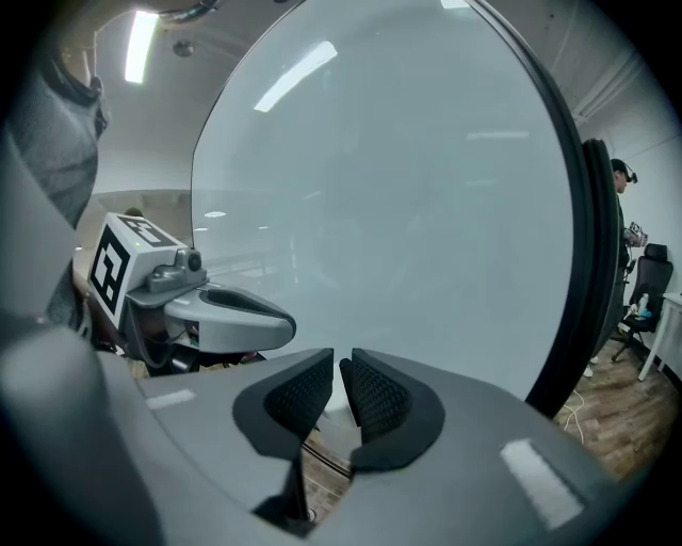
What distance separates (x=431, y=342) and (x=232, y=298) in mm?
198

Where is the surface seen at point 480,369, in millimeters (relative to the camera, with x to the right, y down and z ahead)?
(123, 89, 105)

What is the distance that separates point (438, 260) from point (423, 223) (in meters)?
0.034

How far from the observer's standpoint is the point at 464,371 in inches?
4.49

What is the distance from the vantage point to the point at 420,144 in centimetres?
11.1

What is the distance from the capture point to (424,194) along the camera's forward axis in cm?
11.9

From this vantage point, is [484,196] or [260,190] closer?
[484,196]

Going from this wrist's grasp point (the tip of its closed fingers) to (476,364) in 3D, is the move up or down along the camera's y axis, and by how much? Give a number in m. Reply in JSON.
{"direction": "down", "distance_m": 0.030}

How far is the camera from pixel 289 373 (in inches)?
2.62

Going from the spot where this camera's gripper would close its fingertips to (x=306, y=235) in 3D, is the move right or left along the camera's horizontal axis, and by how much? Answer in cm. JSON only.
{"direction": "left", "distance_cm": 4.1}

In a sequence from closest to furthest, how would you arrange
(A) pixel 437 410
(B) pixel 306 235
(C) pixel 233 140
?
1. (A) pixel 437 410
2. (B) pixel 306 235
3. (C) pixel 233 140

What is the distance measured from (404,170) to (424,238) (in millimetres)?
63

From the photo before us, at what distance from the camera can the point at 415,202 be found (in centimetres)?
12.5

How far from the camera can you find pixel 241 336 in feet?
0.345

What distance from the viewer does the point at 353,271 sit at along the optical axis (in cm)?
17.3

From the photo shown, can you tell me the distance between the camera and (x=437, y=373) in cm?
6.5

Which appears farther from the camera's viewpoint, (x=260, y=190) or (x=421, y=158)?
(x=260, y=190)

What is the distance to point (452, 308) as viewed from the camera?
0.392ft

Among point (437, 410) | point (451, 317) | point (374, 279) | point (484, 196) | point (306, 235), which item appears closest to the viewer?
point (437, 410)

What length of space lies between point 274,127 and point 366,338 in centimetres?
35.5

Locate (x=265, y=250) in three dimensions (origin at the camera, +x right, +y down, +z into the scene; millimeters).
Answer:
(-136, -37, 268)

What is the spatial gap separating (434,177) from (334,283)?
0.148m

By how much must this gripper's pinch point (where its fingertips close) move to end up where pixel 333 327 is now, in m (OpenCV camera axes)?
(-0.006, 0.021, 0.095)

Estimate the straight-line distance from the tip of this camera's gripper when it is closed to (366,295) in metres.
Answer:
0.073

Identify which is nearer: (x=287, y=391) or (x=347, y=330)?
(x=287, y=391)

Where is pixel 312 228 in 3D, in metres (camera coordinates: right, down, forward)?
(-0.038, -0.054, 0.199)

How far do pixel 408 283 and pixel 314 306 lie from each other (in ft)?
0.424
